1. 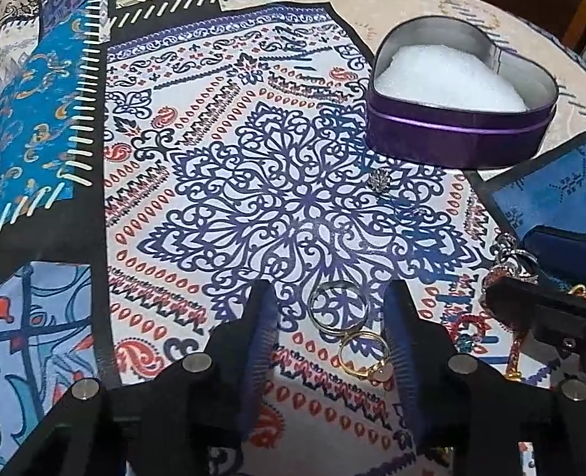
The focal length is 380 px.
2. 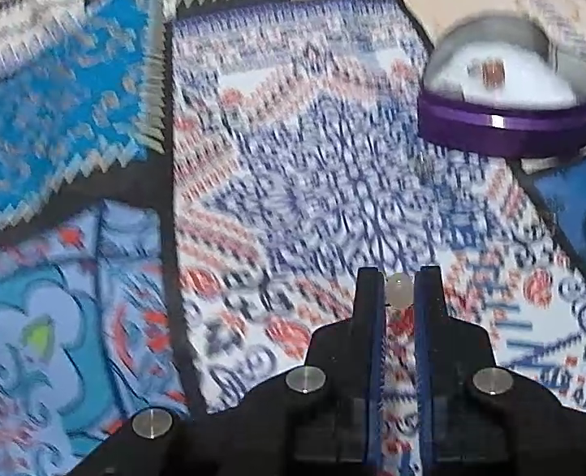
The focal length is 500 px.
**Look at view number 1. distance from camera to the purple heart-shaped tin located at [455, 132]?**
I'd estimate 5.9 inches.

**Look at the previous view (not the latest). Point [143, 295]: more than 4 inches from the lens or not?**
Yes

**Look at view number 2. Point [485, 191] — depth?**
Its depth is about 8.8 inches.

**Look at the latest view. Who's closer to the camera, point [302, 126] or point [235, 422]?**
The nearer one is point [235, 422].

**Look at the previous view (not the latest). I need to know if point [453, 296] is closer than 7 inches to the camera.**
Yes

